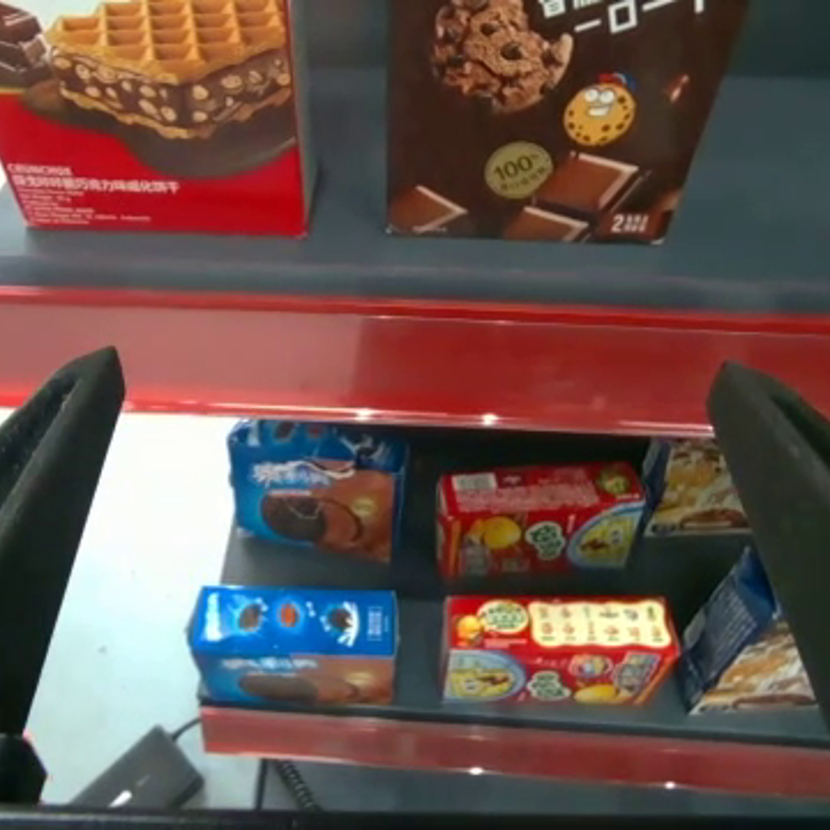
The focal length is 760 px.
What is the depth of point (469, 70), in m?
0.21
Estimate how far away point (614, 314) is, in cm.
23.4
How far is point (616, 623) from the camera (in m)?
0.51
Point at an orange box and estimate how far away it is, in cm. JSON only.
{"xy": [547, 649], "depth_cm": 49.7}
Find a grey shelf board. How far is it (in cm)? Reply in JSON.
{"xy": [674, 568], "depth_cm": 61.4}
